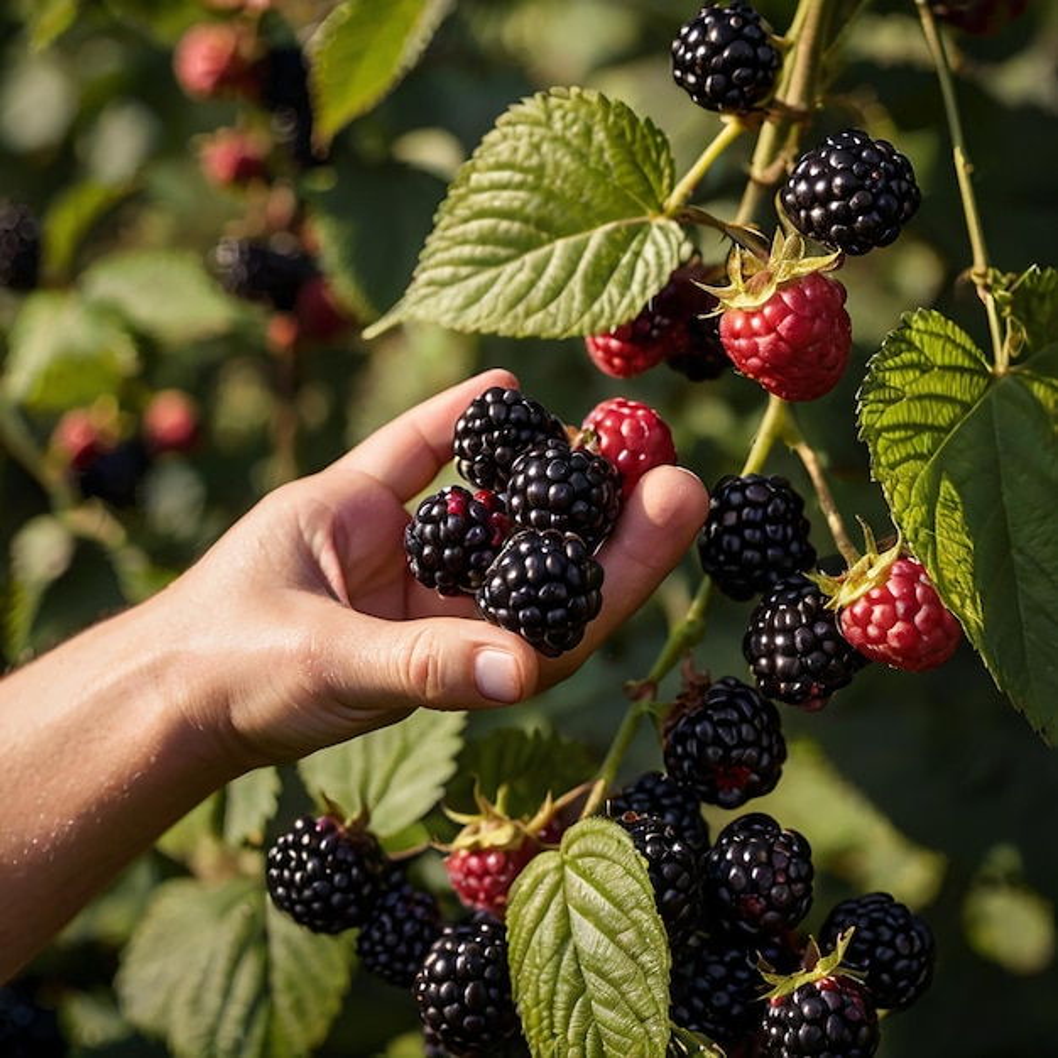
required jaw opening for the red raspberry near x=791, y=338 (cm) ... 2.5
the green leaf near x=551, y=223 grip opening (cm) ... 5.1
longest extent of the green leaf near x=551, y=223 (cm) ... 7.8
